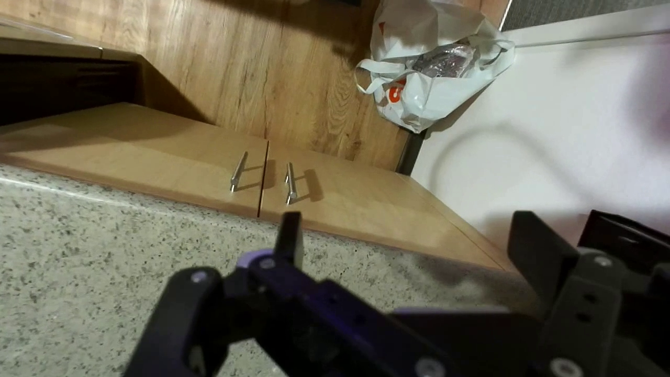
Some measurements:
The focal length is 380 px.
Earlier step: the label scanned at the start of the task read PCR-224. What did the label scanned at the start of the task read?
The label read PCR-224.
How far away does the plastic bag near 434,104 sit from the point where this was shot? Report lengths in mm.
899
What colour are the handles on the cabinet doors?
The cabinet handles are silver.
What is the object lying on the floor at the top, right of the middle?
A plastic bag.
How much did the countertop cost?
Can't tell from the photo.
